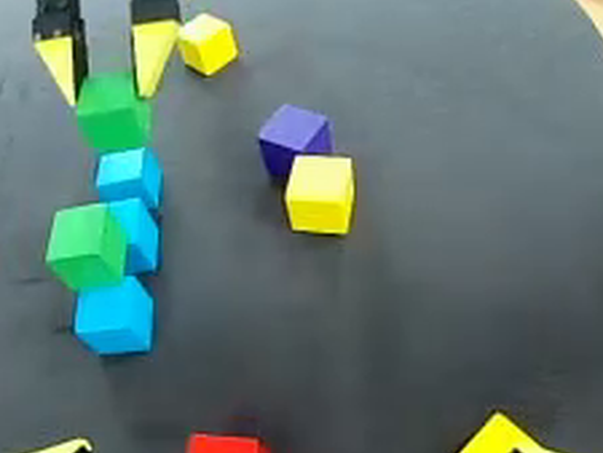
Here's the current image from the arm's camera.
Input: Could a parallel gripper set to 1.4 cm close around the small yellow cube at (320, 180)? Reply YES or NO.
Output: NO
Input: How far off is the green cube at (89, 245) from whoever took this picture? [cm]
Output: Maybe 25.3 cm.
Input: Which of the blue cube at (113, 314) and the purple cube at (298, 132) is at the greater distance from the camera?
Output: That would be the purple cube.
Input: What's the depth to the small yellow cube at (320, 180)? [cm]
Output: The camera is 29.2 cm from the small yellow cube at (320, 180).
